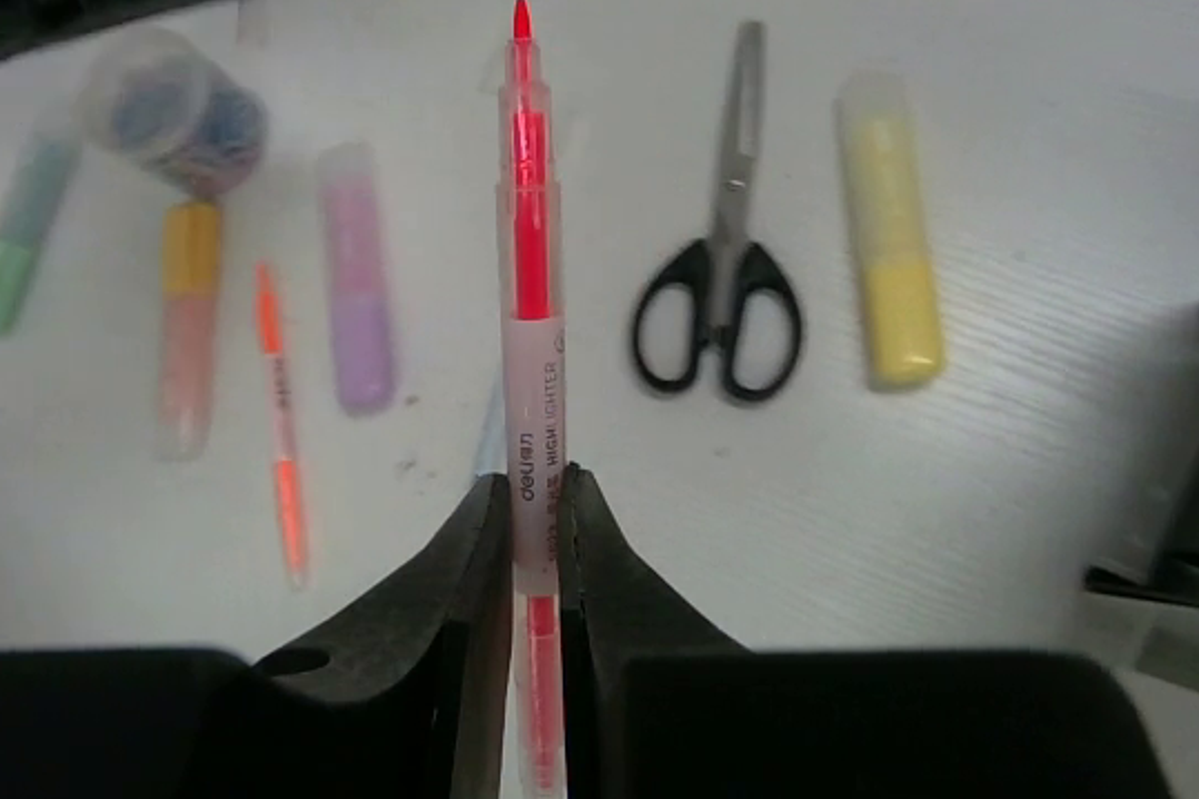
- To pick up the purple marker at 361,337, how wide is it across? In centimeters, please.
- about 2.4 cm
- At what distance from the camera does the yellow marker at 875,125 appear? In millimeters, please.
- about 328 mm
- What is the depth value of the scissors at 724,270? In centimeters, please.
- about 33.7 cm
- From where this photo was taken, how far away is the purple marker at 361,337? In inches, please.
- about 14.3 in
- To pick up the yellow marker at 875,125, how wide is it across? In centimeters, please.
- about 2.4 cm
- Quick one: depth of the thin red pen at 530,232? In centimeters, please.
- about 12.7 cm
